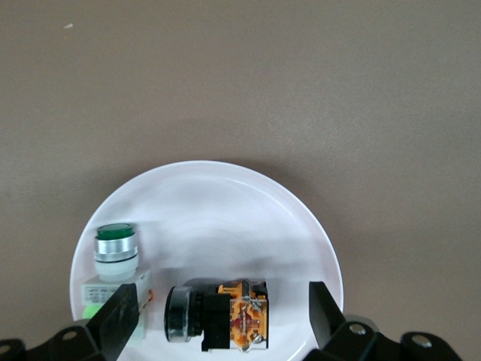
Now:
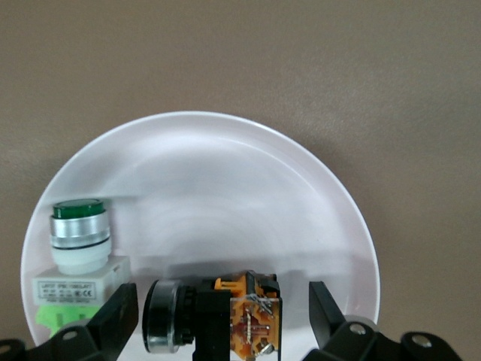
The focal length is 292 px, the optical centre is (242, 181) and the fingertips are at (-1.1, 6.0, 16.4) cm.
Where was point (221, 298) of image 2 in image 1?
[223, 300]
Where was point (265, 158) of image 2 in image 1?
[255, 192]
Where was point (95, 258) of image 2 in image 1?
[127, 269]
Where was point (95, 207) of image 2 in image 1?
[127, 231]
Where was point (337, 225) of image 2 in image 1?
[310, 243]
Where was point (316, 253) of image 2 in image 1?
[295, 264]
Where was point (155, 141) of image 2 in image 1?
[172, 181]
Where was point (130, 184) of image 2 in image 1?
[152, 212]
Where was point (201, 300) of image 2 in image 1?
[207, 301]
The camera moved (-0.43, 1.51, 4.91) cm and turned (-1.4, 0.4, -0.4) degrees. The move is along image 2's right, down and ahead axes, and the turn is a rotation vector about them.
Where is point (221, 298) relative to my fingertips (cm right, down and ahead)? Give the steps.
In image 1: (223, 300)
Lens distortion: small
Corrected for the turn = (223, 300) rotated by (1.4, -0.4, 0.4) degrees = (220, 292)
Parallax in y = 292 − 298 = -6 px, too small to triangulate
Depth by eye ≈ 14.6 cm
Right of the camera = (x − centre x) × depth ÷ focal length = (221 − 242) × 14.6 ÷ 292 = -1.0 cm
Down from the camera = (y − centre y) × depth ÷ focal length = (298 − 181) × 14.6 ÷ 292 = 5.9 cm
Offset = (right, down, depth) − fingertips = (-1.0, 5.9, 14.6) − (-1.1, 6.0, 16.4) = (0.1, -0.1, -1.8) cm
Between the fingers? yes
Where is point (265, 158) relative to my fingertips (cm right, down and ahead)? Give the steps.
In image 1: (255, 192)
Lens distortion: small
Corrected for the turn = (255, 192) rotated by (1.4, -0.4, 0.4) degrees = (253, 185)
Parallax in y = 185 − 158 = 27 px
Pixels from centre = 185 − 181 = 4 px
Depth = (focal length × move down − pixels from centre × move ahead) ÷ parallax = (292 × 1.51 − 4 × 4.91) ÷ 27 = (440.92 − 19.64) ÷ 27 = 421.28 ÷ 27 = 15.6 cm
Right of the camera = (x − centre x) × depth ÷ focal length = (265 − 242) × 15.6 ÷ 292 = 1.2 cm
Down from the camera = (y − centre y) × depth ÷ focal length = (158 − 181) × 15.6 ÷ 292 = -1.2 cm
Offset = (right, down, depth) − fingertips = (1.2, -1.2, 15.6) − (-1.1, 6.0, 16.4) = (2.3, -7.2, -0.8) cm
Between the fingers? no
